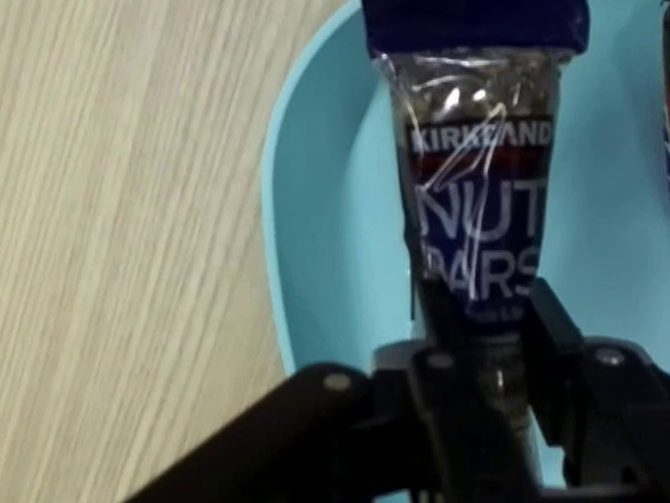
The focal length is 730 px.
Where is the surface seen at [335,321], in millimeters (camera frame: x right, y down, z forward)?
(0, 23, 239)

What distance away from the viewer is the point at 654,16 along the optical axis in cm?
20.2

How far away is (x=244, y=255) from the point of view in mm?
256

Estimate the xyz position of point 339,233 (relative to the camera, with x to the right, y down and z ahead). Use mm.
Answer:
(2, -6, 239)

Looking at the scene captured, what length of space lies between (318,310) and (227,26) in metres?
0.10

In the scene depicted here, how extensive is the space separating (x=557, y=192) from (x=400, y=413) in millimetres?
123

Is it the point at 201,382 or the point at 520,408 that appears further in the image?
the point at 201,382

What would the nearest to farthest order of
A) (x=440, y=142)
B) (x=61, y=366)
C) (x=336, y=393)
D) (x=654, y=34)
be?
(x=336, y=393) → (x=440, y=142) → (x=654, y=34) → (x=61, y=366)

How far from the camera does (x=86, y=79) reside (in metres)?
0.27

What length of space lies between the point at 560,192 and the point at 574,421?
4.21 inches

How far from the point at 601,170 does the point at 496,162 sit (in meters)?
0.09

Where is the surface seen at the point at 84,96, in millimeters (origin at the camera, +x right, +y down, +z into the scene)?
(-91, -57, 267)

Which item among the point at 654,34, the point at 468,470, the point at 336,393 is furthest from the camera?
the point at 654,34

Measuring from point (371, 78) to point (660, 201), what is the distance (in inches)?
3.68

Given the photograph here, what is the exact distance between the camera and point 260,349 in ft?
0.85

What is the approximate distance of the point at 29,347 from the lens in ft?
0.96

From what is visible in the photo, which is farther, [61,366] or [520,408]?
[61,366]

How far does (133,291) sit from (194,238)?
0.03m

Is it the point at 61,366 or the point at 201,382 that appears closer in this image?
the point at 201,382

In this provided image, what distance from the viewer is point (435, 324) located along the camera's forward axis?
0.14m

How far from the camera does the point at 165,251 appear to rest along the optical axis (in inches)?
10.50

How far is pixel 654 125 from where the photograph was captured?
0.677 feet

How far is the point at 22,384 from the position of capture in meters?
0.30
